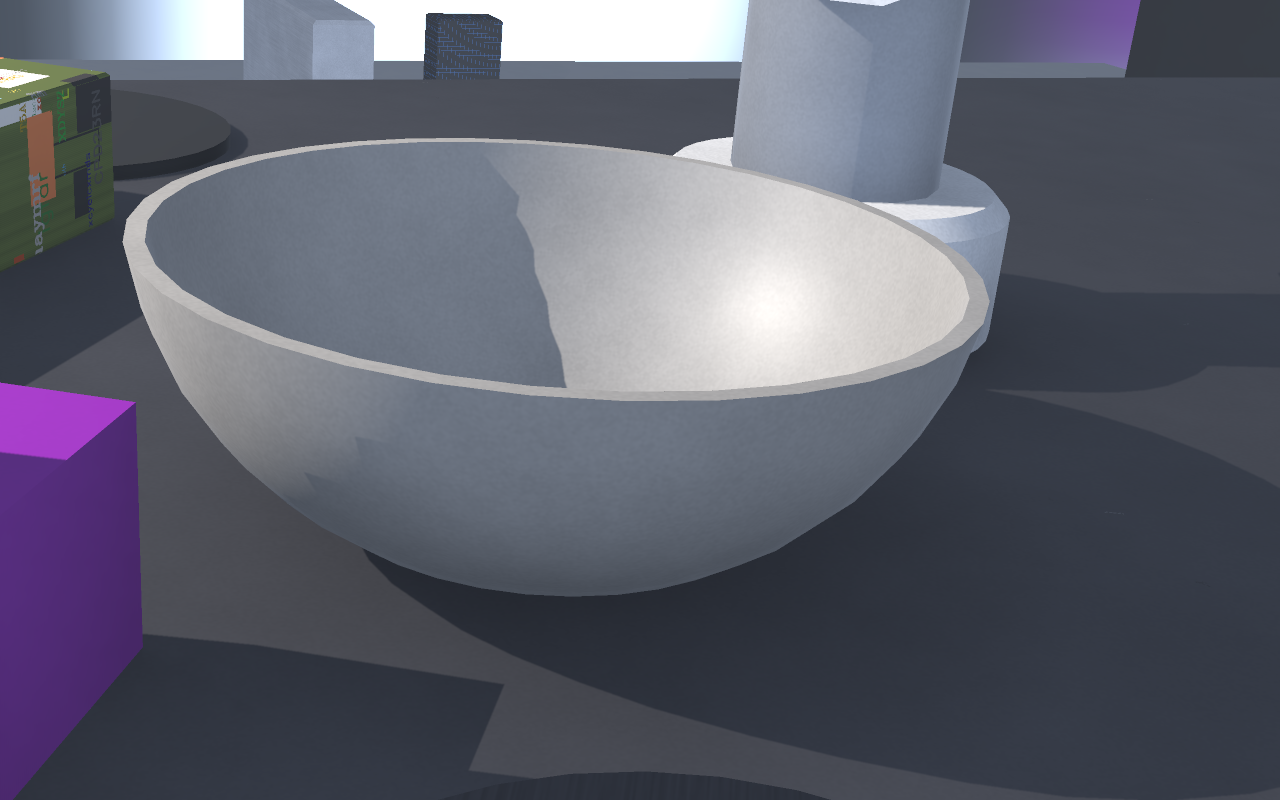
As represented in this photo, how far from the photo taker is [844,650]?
231 mm

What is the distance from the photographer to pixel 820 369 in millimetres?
280

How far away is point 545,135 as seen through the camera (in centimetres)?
52.0

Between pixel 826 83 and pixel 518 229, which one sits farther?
pixel 826 83

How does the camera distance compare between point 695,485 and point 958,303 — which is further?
point 958,303

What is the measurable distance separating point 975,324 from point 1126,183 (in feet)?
1.098

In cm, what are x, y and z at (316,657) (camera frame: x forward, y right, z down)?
(21.6, -4.4, 3.5)

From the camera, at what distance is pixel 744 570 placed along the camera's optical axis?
9.89 inches

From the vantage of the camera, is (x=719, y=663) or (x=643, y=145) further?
(x=643, y=145)

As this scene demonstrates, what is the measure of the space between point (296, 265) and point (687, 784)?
6.56 inches

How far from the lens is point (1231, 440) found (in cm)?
32.3

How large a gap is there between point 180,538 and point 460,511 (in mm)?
65

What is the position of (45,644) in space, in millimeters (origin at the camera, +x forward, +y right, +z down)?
(185, -69, 29)

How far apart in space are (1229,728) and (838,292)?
0.333 feet

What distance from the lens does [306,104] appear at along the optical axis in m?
0.530

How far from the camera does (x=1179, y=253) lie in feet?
1.497

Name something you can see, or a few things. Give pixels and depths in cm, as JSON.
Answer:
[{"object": "bowl", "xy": [558, 313], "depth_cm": 30.4}]

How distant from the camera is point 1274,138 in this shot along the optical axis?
24.99 inches
